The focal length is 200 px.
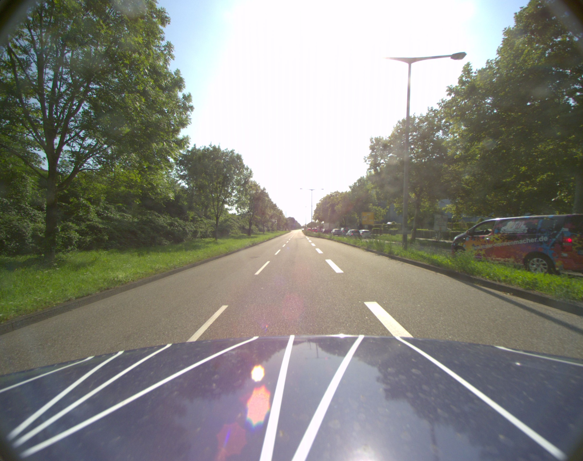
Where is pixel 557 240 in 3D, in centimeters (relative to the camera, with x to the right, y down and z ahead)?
(743, 23, 575)

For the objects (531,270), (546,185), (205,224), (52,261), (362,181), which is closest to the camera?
(531,270)

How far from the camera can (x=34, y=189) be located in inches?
422

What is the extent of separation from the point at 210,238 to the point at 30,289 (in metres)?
20.1

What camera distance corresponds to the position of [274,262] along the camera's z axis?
1056 cm

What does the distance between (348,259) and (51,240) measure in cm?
1211

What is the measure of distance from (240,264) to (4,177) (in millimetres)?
11597

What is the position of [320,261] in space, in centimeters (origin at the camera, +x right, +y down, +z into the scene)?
(140, 146, 1029)

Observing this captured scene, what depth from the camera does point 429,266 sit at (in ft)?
24.0

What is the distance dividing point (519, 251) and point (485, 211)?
86.6 ft

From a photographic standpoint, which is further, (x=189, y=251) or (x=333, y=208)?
(x=333, y=208)

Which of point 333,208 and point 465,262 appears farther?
point 333,208

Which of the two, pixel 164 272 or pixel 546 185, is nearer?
pixel 164 272

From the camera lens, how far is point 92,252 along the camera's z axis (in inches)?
412

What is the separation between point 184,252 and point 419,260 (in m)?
12.9

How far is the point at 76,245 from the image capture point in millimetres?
10083

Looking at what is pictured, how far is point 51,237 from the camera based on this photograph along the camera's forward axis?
24.2ft

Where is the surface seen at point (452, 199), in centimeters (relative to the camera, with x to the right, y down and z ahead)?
(1700, -353, 2173)

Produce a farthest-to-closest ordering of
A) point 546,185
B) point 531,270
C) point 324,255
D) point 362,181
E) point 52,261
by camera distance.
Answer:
point 362,181
point 546,185
point 324,255
point 52,261
point 531,270

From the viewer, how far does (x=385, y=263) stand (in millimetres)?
9107

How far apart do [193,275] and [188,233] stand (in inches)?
521

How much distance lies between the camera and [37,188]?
1234 cm

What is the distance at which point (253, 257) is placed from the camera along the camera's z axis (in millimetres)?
12829
